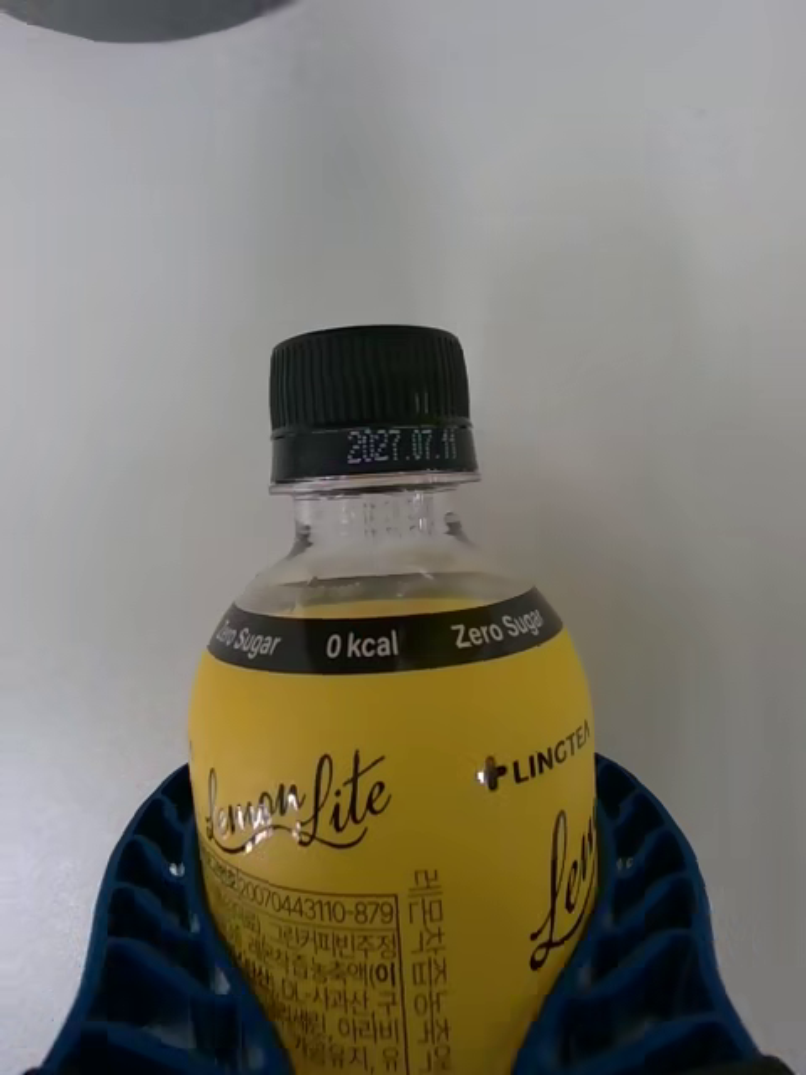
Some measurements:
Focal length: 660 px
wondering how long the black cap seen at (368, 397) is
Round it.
3 cm
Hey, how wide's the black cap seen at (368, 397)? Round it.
2 cm
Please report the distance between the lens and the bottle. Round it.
8 cm
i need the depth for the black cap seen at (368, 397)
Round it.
10 cm
